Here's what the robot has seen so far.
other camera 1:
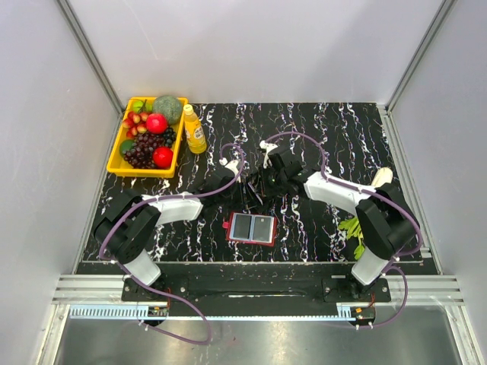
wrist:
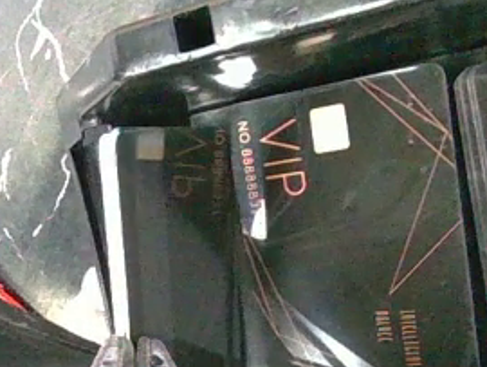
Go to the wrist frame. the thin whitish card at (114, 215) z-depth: 14.2 cm
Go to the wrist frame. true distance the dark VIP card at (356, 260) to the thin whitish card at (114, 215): 6.9 cm
